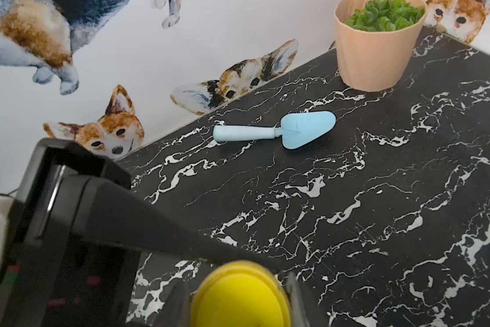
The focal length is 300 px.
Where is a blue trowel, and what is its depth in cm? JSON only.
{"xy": [302, 127], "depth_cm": 47.3}
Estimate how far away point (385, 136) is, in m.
0.449
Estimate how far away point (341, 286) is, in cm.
33.2
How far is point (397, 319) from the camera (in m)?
0.304
